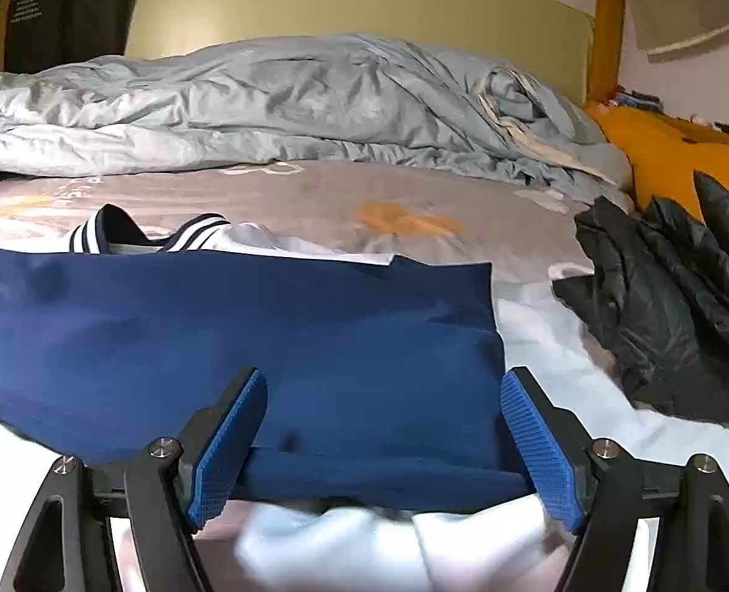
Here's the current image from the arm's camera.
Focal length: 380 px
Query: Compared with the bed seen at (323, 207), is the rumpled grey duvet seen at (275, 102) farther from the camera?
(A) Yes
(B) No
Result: A
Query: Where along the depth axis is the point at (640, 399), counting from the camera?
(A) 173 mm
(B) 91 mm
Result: A
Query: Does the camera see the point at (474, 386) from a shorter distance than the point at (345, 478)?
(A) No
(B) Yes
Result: A
